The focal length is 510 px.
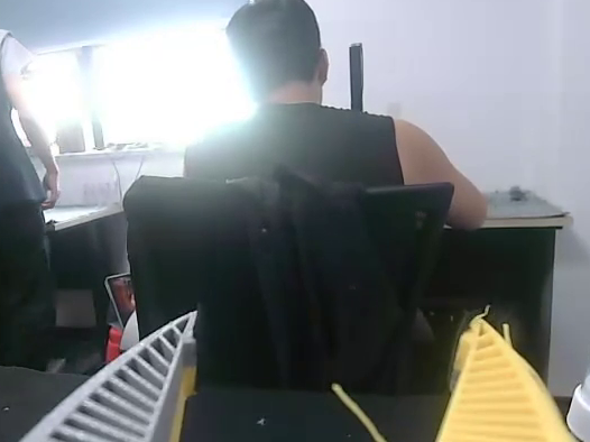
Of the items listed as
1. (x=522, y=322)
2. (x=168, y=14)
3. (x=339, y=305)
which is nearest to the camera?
(x=339, y=305)

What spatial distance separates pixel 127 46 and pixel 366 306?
6.436 feet

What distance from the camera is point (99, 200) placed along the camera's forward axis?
230.7 cm

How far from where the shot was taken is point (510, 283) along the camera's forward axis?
1504mm

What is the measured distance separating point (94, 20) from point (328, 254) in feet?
6.545

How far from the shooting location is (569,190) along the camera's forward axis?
1462mm

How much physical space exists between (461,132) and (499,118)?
0.366ft

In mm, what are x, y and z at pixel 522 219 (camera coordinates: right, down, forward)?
(585, -4, 1367)

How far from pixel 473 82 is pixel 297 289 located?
1.180 m

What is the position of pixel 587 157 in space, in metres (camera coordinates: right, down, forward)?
(0.782, -0.170, 1.435)

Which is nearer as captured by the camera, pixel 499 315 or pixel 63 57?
pixel 499 315

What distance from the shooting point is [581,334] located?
148.5cm

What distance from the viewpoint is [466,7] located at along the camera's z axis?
1560 mm

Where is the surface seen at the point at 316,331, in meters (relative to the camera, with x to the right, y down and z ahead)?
(0.029, 0.145, 0.667)

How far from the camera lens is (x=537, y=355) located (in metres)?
1.521

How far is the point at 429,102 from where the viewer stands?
1.642 metres

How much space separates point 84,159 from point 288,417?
6.762ft

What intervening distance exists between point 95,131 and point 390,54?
139.2cm

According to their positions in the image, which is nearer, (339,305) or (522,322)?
(339,305)

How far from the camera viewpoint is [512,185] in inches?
62.13

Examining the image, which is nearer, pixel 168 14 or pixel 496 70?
pixel 496 70

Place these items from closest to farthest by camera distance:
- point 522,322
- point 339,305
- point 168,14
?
point 339,305 < point 522,322 < point 168,14

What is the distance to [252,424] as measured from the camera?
1.685ft
